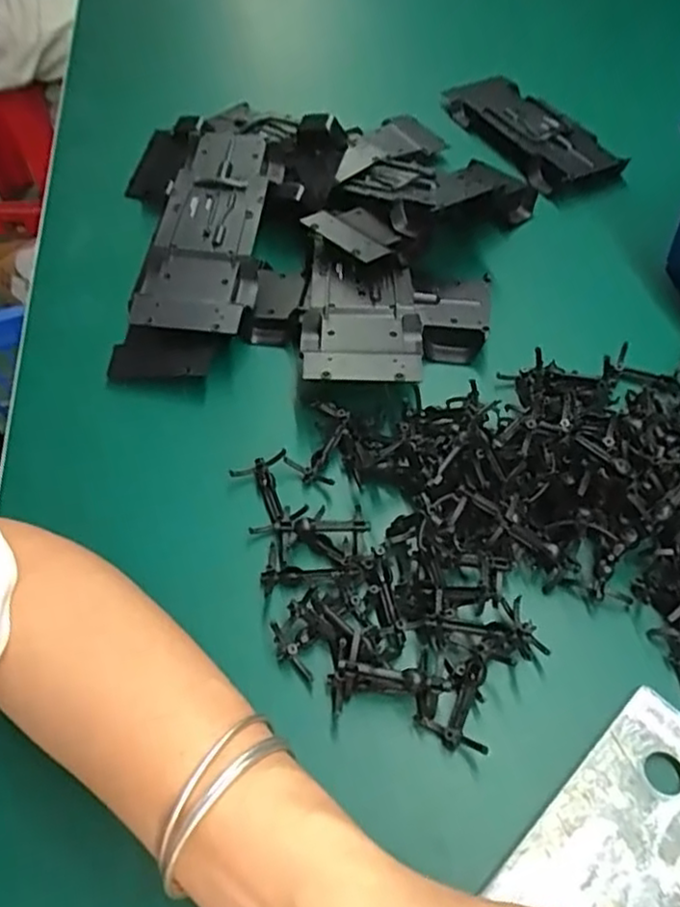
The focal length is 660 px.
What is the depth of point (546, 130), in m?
0.594
